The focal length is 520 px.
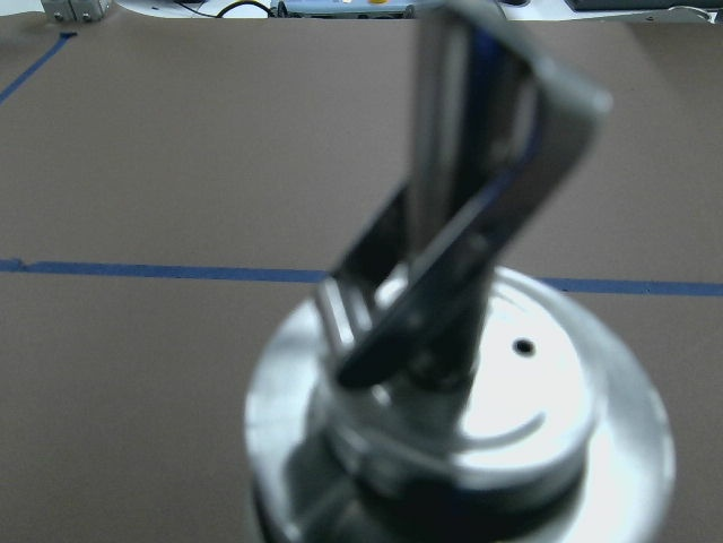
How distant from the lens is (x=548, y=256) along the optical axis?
32.4cm

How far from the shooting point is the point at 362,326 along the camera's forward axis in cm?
16.2

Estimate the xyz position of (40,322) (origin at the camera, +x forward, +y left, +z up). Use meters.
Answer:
(0.291, 0.180, -0.030)

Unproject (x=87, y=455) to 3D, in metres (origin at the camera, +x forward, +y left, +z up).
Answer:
(0.237, 0.125, -0.084)

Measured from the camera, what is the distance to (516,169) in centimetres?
11.9

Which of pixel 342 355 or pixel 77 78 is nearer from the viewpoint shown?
pixel 342 355

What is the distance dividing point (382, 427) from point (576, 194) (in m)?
0.272

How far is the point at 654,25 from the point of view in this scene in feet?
1.877

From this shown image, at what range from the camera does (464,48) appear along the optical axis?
0.114 metres

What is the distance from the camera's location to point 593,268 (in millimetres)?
316

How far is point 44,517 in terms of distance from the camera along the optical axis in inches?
8.59

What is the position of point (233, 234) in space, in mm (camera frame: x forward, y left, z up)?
(341, 85, 23)

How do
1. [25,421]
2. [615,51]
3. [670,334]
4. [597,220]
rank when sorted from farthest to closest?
[615,51] → [597,220] → [670,334] → [25,421]

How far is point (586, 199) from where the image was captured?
36.2cm

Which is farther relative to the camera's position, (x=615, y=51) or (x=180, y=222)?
(x=615, y=51)

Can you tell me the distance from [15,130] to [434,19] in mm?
448

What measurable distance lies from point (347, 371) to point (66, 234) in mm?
270

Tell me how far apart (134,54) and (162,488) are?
0.465 m

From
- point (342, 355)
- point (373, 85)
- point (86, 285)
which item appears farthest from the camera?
point (373, 85)

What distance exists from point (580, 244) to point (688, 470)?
0.478 feet

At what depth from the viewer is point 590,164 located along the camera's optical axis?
391 mm

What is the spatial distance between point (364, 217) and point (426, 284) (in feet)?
0.721

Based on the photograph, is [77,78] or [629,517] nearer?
[629,517]
